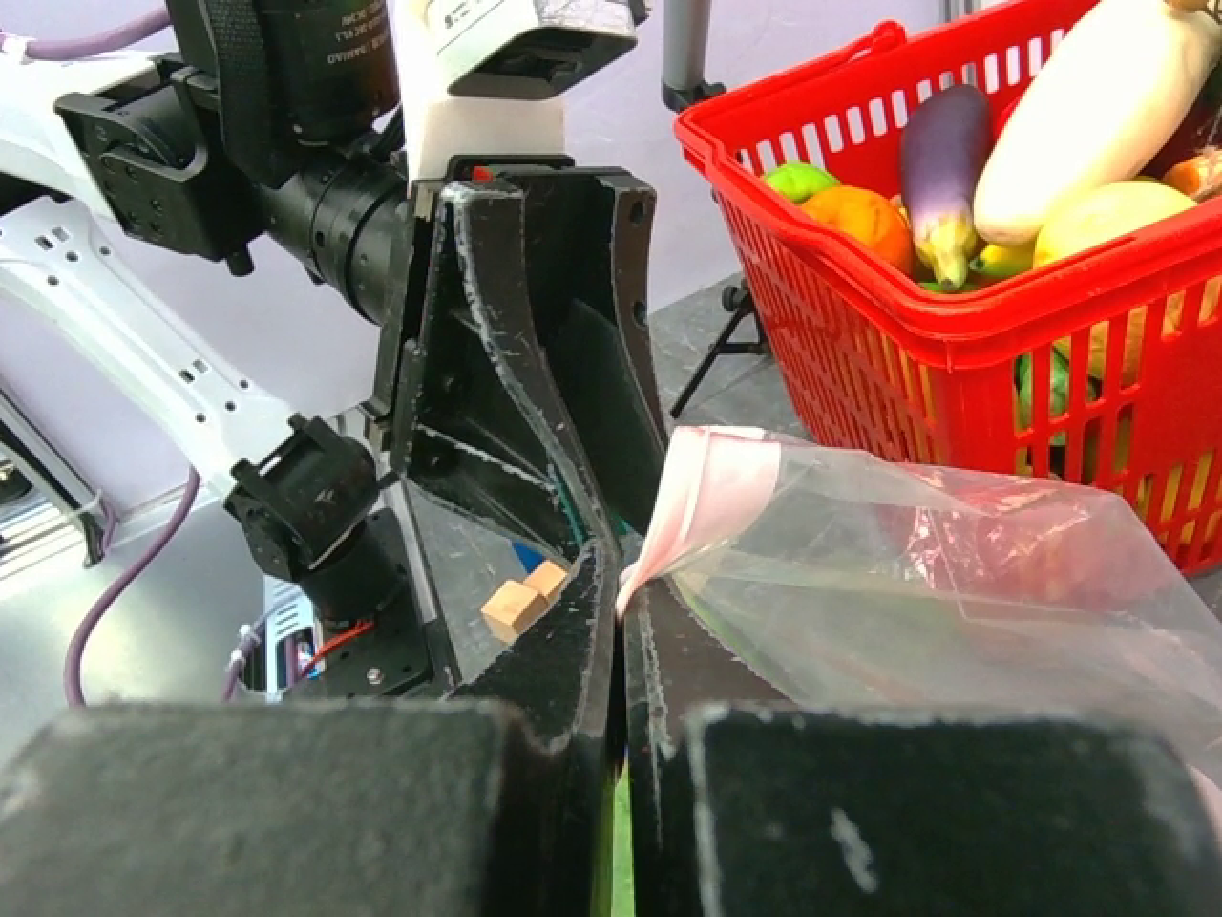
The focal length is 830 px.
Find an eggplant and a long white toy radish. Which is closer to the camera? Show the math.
Eggplant: pixel (951, 123), depth ≈ 46.7 cm
Long white toy radish: pixel (1102, 106), depth ≈ 35.9 cm
Comparison: 35.9 < 46.7
Closer to the camera: long white toy radish
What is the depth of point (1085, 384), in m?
0.308
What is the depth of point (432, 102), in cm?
22.2
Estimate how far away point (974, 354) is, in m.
0.274
